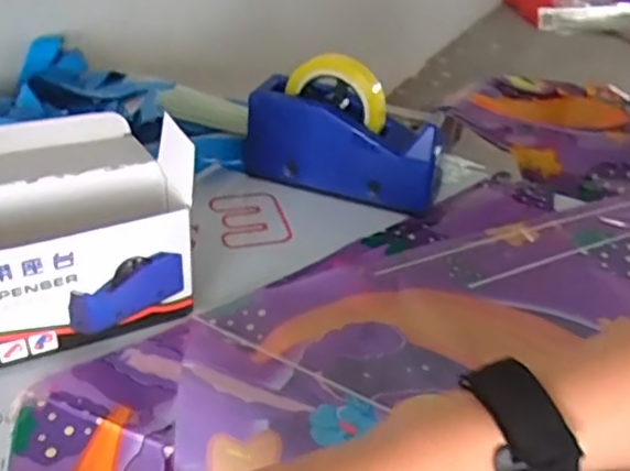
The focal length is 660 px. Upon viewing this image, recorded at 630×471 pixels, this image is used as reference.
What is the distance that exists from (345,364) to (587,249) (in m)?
0.302

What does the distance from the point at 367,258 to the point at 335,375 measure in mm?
140

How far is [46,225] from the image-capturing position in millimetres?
510

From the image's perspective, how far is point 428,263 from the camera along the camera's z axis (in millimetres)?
608

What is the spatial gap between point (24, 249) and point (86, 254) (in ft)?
0.133

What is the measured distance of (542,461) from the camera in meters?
0.255

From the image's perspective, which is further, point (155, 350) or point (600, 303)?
point (600, 303)

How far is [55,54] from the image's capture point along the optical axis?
0.895 meters

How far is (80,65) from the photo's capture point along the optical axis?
0.930 meters

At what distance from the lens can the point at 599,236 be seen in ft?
2.235

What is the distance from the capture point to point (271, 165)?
715mm

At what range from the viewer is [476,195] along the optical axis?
73.3 centimetres

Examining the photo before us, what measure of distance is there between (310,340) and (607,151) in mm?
628

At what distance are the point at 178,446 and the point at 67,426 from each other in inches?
3.06

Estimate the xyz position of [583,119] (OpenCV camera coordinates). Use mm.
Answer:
(415, -180, 1026)

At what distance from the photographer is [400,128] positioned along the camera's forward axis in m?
0.703

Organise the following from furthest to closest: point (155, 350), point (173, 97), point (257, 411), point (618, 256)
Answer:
point (173, 97), point (618, 256), point (155, 350), point (257, 411)

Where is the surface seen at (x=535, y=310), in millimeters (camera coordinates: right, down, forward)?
(190, 65, 570)

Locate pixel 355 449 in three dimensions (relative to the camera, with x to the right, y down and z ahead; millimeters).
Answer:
(16, 88, 272)

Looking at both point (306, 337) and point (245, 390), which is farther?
point (306, 337)

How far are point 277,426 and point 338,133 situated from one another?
339 mm

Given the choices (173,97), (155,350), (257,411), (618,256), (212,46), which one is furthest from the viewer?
(212,46)

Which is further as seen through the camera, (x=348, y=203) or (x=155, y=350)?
(x=348, y=203)
